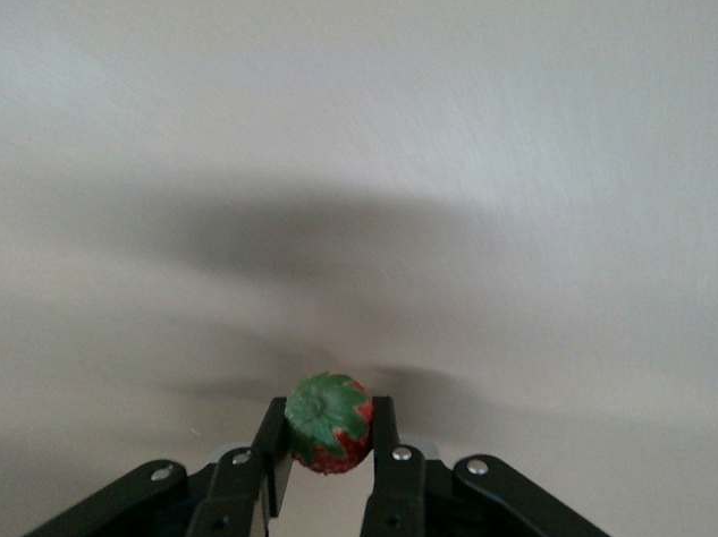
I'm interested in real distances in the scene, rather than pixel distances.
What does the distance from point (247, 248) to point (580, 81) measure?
0.470ft

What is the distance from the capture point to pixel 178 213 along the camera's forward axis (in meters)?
0.18

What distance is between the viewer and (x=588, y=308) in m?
0.17

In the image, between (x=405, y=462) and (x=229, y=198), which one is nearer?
(x=405, y=462)

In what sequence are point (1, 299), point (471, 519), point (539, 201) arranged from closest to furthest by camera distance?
point (471, 519), point (539, 201), point (1, 299)

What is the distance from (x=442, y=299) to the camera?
0.586 feet

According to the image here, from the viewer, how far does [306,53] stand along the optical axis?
0.17 metres

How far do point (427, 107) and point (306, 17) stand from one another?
5.6cm

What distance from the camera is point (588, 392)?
180 millimetres

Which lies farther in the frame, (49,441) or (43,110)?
(49,441)

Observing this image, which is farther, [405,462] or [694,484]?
[694,484]

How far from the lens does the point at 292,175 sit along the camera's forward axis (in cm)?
17.5

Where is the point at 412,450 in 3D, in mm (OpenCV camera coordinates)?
(14, 48, 115)

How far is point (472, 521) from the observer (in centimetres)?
10.3

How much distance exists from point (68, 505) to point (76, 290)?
106 mm

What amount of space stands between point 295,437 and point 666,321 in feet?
0.49

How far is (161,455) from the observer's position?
200 millimetres

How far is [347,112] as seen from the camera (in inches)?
6.67

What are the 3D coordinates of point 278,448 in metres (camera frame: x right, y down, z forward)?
(-0.024, 0.053, 0.129)

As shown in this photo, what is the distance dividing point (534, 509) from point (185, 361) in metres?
0.15

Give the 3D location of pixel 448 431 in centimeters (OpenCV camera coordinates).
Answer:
(3.9, 7.0, 18.8)

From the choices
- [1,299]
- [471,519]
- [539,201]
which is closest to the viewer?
[471,519]

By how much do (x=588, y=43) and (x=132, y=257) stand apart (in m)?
0.20
